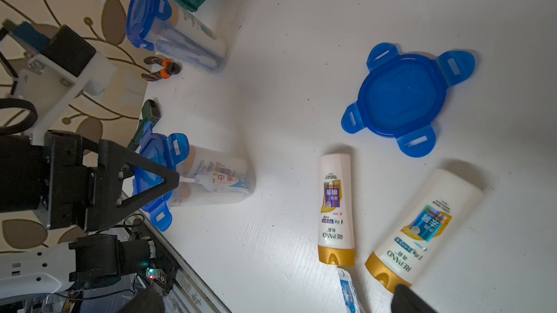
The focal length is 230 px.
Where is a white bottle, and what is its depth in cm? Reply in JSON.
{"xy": [446, 199], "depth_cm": 20.1}
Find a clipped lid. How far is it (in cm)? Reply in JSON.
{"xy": [149, 5], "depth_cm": 31.9}
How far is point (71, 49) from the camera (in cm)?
21.1
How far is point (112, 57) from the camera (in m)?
0.601
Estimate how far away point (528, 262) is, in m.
0.187
